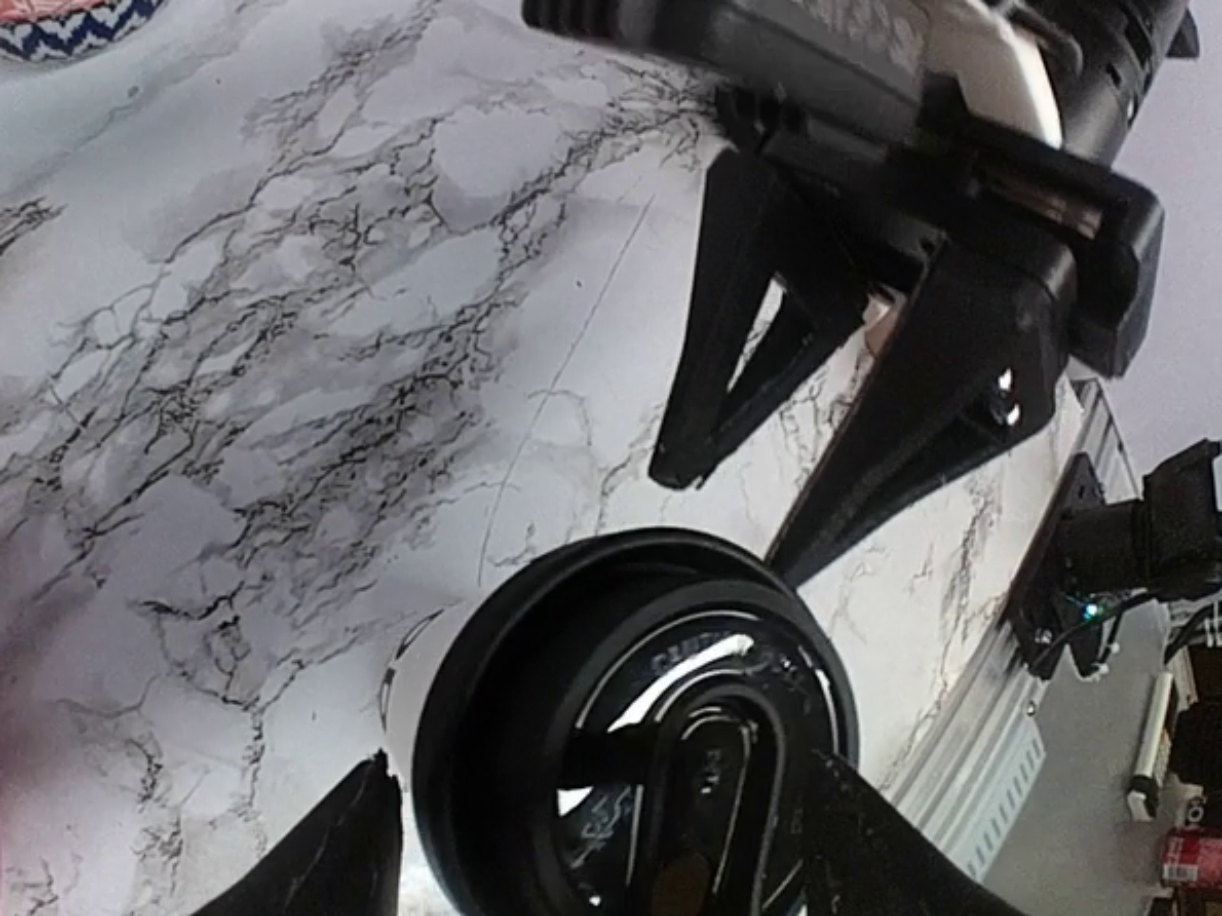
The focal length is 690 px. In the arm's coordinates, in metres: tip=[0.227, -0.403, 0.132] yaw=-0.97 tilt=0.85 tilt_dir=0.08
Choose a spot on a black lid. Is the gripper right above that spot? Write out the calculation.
Black lid: pixel (631, 723)
Where the gripper would land: (597, 796)
Error right in the picture ≈ 0.005 m
Error up in the picture ≈ 0.011 m
Picture right, in the arm's axes = (cos(yaw), sin(yaw)) = (cos(-0.97), sin(-0.97)) = (0.565, -0.825)
Picture up, in the arm's axes = (-sin(yaw), cos(yaw)) = (0.825, 0.565)
Move = error right × picture right + error up × picture up = 0.005 × (0.565, -0.825) + 0.011 × (0.825, 0.565) = (0.012, 0.002) m
Target = tip + move = (0.227, -0.403) + (0.012, 0.002) = (0.239, -0.401) m
Length of the move = √(0.012² + 0.002²) = 0.012 m
Lined up (within 0.02 m)? 0.012 < 0.02, so yes
